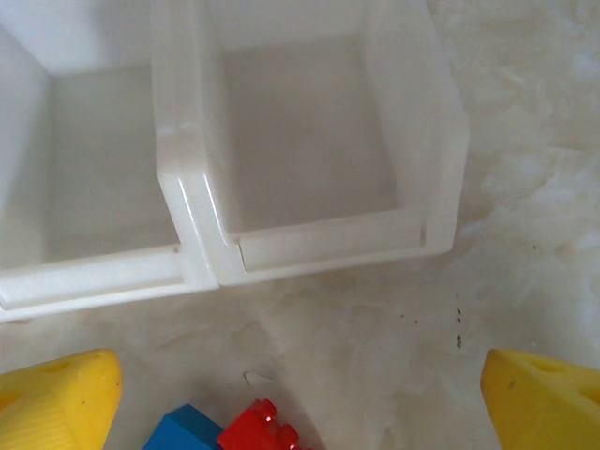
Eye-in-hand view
the point at <44, 159> camera distance (centimeters)	24
the point at <44, 159> to the point at <560, 93> dist (centimeters)	35
the point at <288, 107> ↔ the point at <77, 206> distance (centimeters)	15
depth reading for the point at <560, 93> (centimeters)	25
sensor-to-point at <502, 404> distance (centimeters)	9
lens-to-point at <77, 206> distance (centimeters)	23
